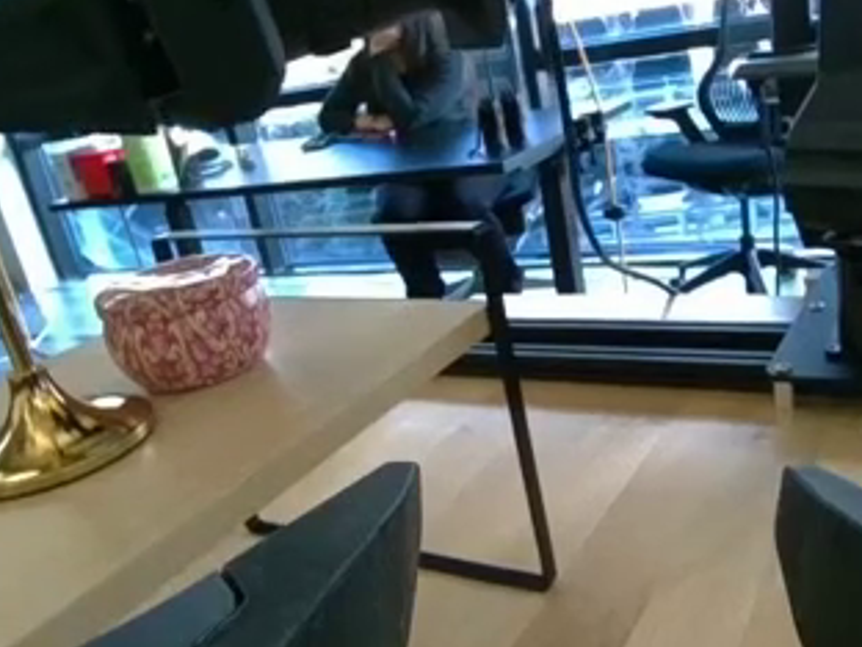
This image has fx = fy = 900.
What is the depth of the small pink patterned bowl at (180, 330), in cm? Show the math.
Actual span ≈ 6.2 cm
Edge pixels: (106, 347), (265, 301)
Span in the image = √((265 − 106)² + (347 − 301)²) = 166 px
Distance = focal length × actual span / span in the image = 900 × 6.2 / 166 = 33.6 cm
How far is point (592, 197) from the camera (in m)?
2.758
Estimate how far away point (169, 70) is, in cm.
23.7
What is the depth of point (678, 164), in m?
2.951
